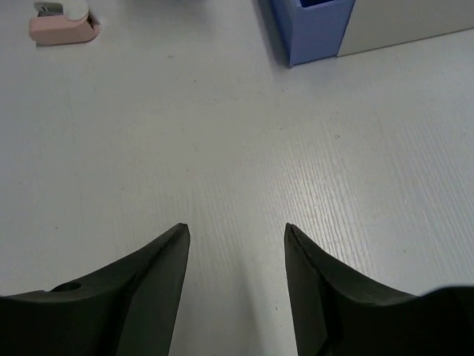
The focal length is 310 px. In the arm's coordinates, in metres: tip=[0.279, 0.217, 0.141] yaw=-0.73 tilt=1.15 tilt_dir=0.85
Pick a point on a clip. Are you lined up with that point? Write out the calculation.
Clip: pixel (66, 22)
Spot straight below the gripper: (245, 254)
Error right in the picture ≈ -0.181 m
Error up in the picture ≈ 0.225 m
Picture right, in the arm's axes = (cos(yaw), sin(yaw)) = (cos(-0.73), sin(-0.73)) = (0.745, -0.667)
Picture up, in the arm's axes = (-sin(yaw), cos(yaw)) = (0.667, 0.745)
Move = error right × picture right + error up × picture up = -0.181 × (0.745, -0.667) + 0.225 × (0.667, 0.745) = (0.015, 0.288) m
Target = tip + move = (0.279, 0.217) + (0.015, 0.288) = (0.294, 0.505) m
Length of the move = √(0.015² + 0.288²) = 0.288 m
Lined up (within 0.02 m)? 0.288 ≥ 0.02, so no
